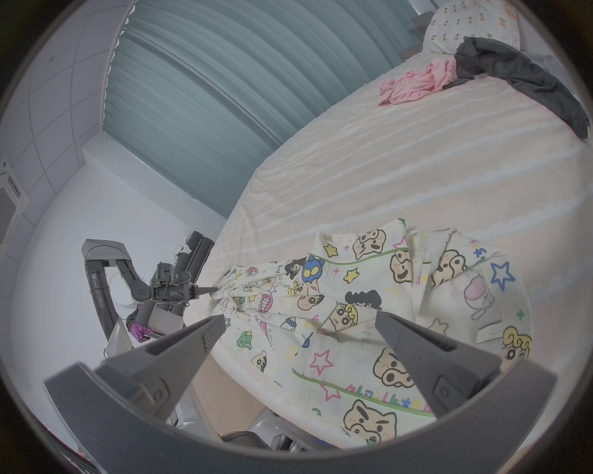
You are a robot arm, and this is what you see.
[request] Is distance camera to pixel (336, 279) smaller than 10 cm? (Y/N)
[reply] N.
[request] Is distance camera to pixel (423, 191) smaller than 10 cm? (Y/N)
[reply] N.
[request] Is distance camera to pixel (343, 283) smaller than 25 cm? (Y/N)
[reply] Y.
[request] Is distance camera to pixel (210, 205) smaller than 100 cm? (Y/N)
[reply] N.
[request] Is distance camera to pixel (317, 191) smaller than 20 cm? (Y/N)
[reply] N.
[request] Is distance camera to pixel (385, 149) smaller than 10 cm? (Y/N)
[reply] N.
